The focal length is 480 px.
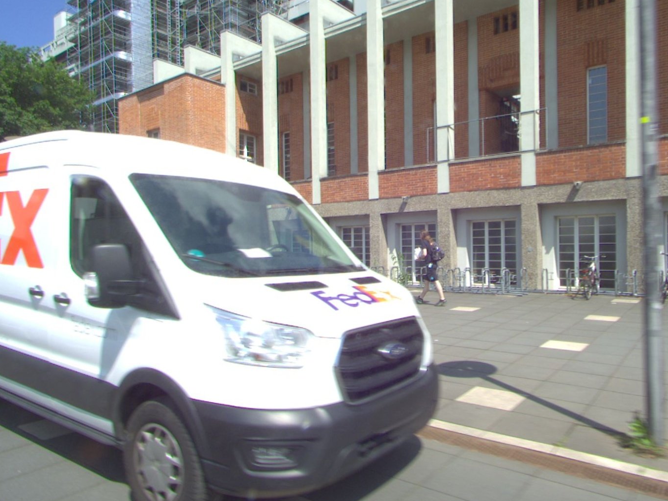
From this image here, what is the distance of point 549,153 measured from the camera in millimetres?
13956

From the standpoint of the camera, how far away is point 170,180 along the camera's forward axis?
11.2ft

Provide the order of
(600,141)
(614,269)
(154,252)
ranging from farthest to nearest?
1. (600,141)
2. (614,269)
3. (154,252)

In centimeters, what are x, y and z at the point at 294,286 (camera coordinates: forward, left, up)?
(300, 24, -21)

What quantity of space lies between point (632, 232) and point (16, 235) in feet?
44.9

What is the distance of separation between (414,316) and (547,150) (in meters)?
12.6

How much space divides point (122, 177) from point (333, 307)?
166 centimetres

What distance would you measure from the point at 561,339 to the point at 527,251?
24.6ft

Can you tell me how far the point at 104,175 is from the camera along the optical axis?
10.9ft

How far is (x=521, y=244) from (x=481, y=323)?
22.7 feet

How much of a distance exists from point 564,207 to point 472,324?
726 centimetres

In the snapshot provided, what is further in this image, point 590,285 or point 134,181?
point 590,285

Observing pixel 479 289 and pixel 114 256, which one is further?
pixel 479 289

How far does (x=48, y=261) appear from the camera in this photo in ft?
12.0

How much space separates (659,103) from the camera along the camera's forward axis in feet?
11.1

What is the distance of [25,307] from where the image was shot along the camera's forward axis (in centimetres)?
389

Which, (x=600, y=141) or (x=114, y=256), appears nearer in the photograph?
(x=114, y=256)

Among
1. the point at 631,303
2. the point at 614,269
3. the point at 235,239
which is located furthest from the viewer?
the point at 614,269

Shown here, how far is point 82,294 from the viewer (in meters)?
3.34

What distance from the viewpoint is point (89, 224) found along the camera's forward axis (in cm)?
365

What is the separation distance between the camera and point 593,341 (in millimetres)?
7206

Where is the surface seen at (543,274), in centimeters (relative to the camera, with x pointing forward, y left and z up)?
(1311, -591, -64)

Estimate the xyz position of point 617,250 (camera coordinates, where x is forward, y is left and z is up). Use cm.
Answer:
(1326, -821, 0)
